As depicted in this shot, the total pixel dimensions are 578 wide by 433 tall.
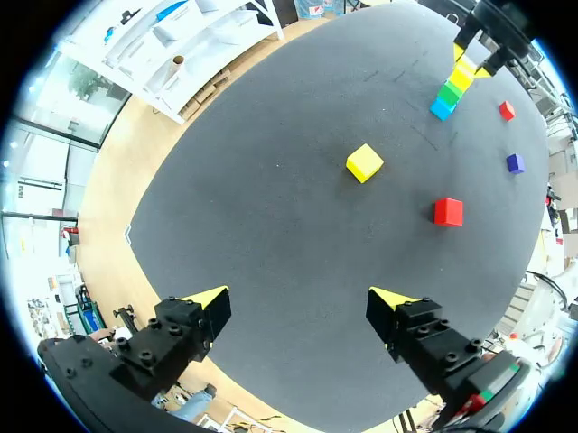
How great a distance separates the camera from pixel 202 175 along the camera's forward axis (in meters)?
0.263

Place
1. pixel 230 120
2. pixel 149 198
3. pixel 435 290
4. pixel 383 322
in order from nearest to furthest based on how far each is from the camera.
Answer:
1. pixel 383 322
2. pixel 435 290
3. pixel 230 120
4. pixel 149 198

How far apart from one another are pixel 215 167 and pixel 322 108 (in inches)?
7.06

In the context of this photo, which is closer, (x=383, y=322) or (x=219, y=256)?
(x=383, y=322)

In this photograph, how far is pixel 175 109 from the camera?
3.376 ft

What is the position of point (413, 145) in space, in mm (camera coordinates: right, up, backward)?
(159, 103, -212)

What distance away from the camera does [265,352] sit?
0.235 metres

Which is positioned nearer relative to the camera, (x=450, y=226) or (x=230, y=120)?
(x=450, y=226)

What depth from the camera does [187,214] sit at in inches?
10.44

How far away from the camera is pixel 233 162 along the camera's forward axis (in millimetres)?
254

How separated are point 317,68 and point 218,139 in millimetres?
203

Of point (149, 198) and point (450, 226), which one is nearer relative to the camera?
point (450, 226)

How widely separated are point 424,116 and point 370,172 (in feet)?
0.511

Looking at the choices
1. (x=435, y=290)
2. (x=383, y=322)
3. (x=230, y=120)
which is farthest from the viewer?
(x=230, y=120)

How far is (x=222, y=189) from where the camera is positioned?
10.04 inches

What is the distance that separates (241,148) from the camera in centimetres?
25.3

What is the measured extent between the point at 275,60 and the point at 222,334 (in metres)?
0.479

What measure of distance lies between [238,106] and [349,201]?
228 millimetres

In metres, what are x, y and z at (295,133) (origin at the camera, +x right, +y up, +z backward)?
(-0.003, 0.120, -0.240)

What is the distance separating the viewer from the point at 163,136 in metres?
1.215

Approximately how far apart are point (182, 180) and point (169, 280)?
6.97 inches

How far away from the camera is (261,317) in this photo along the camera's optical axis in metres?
0.238

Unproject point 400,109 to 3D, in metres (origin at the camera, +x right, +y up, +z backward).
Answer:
(0.152, 0.165, -0.216)
